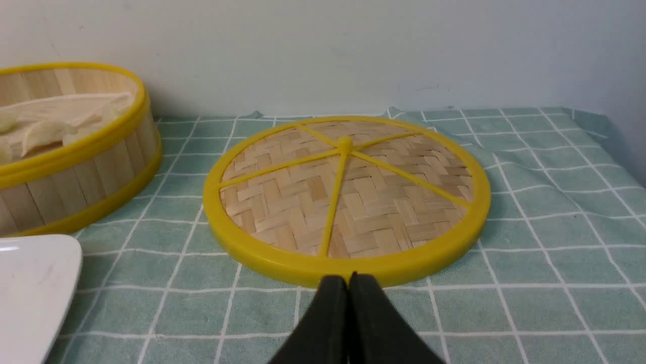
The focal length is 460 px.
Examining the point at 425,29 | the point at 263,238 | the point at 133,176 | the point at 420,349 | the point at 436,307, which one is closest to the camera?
the point at 420,349

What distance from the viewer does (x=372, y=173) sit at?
41.3 centimetres

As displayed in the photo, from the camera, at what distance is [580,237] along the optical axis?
35.5 cm

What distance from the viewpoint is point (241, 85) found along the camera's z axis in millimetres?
577

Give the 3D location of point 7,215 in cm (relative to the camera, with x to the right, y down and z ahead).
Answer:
(-25.9, 2.0, 36.5)

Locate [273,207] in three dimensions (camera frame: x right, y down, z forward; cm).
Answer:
(-4.9, 1.4, 38.0)

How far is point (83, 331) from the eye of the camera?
1.001 feet

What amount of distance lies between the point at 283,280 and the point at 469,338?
0.430 ft

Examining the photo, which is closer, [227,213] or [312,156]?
[227,213]

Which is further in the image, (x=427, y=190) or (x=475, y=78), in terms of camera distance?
(x=475, y=78)

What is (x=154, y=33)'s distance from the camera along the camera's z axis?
538 mm

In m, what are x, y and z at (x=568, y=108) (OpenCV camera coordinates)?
(0.302, -0.104, 0.590)

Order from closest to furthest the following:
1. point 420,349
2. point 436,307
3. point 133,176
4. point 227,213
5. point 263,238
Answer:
point 420,349 < point 436,307 < point 263,238 < point 227,213 < point 133,176

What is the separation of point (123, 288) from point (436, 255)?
0.749 feet

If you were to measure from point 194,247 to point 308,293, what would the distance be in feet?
0.35

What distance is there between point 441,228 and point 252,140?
23.4 cm

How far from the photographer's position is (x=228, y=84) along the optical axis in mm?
577

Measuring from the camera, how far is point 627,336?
0.28m

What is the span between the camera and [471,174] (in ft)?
1.35

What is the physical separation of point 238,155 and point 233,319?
0.664 feet

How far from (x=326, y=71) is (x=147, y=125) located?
0.728 feet

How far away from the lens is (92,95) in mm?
555

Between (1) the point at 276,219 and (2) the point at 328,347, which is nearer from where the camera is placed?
(2) the point at 328,347
